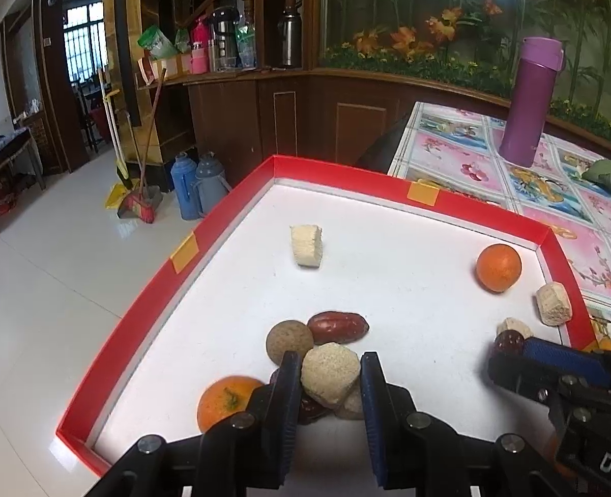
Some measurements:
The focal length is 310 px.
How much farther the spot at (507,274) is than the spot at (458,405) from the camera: 2 inches.
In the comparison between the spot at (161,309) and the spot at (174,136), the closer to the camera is the spot at (161,309).
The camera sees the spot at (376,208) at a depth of 10 inches.
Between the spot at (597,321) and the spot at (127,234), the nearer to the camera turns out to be the spot at (597,321).
